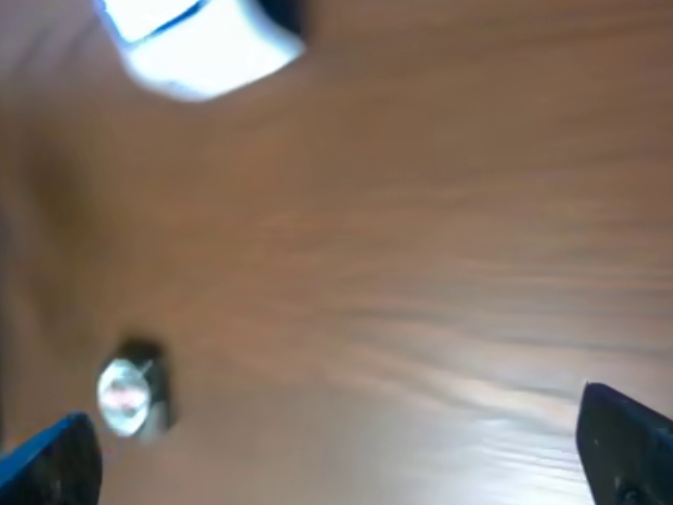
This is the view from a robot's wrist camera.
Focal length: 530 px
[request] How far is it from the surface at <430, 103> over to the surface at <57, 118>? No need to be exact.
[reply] I get 37 centimetres.
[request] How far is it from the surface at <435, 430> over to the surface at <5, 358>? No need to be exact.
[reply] I get 52 centimetres.
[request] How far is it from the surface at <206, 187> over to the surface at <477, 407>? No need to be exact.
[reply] I get 24 centimetres.
